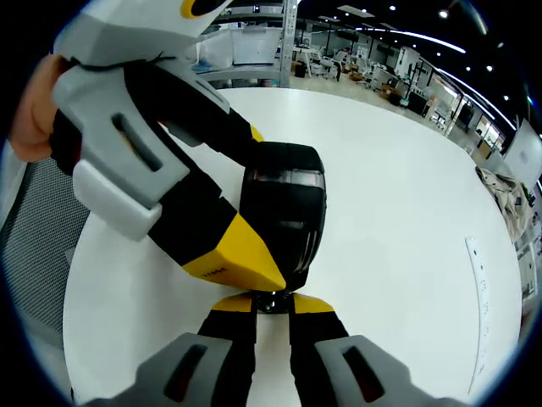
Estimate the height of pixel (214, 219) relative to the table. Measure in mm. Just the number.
92
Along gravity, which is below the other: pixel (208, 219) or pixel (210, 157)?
pixel (210, 157)
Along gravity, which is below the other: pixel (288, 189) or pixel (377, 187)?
pixel (377, 187)
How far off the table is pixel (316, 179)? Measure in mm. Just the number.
84
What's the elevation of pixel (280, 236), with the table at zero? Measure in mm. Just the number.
70
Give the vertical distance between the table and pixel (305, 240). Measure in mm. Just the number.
69
